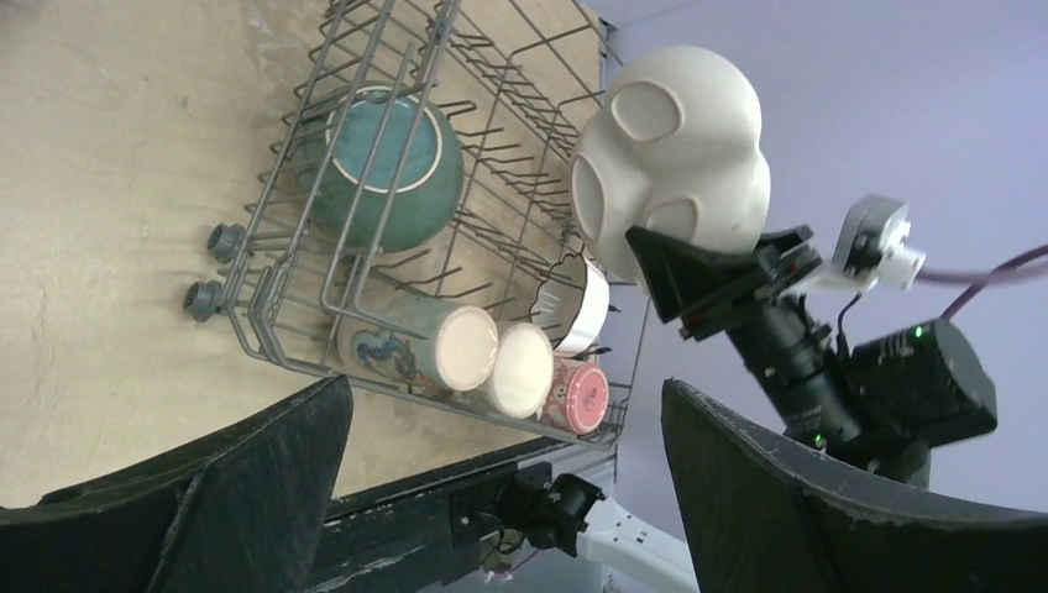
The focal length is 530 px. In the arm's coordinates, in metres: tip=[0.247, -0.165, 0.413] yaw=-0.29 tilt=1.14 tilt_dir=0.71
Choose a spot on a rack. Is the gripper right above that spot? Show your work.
Rack: at (299, 287)
Where the gripper would land: (114, 338)
Error right in the picture ~ 0.141 m
Error up in the picture ~ 0.046 m
Picture right, in the arm's axes = (cos(yaw), sin(yaw)) = (cos(-0.29), sin(-0.29)) = (0.958, -0.286)
Picture up, in the arm's axes = (-sin(yaw), cos(yaw)) = (0.286, 0.958)
Move = error right * picture right + error up * picture up = 0.141 * (0.958, -0.286) + 0.046 * (0.286, 0.958) = (0.148, 0.004) m
Target = tip + move = (0.247, -0.165) + (0.148, 0.004) = (0.395, -0.161) m
Length of the move = sqrt(0.148**2 + 0.004**2) = 0.148 m
Lined up (within 0.02 m)? 0.148 >= 0.02, so no
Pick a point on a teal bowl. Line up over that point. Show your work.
Teal bowl: at (426, 194)
Where the gripper would land: (114, 338)
Error right in the picture ~ 0.175 m
Error up in the picture ~ 0.121 m
Picture right, in the arm's axes = (cos(yaw), sin(yaw)) = (cos(-0.29), sin(-0.29)) = (0.958, -0.286)
Picture up, in the arm's axes = (-sin(yaw), cos(yaw)) = (0.286, 0.958)
Move = error right * picture right + error up * picture up = 0.175 * (0.958, -0.286) + 0.121 * (0.286, 0.958) = (0.202, 0.066) m
Target = tip + move = (0.247, -0.165) + (0.202, 0.066) = (0.449, -0.099) m
Length of the move = sqrt(0.202**2 + 0.066**2) = 0.213 m
Lined up to begin with (within 0.02 m)? 0.213 >= 0.02, so no
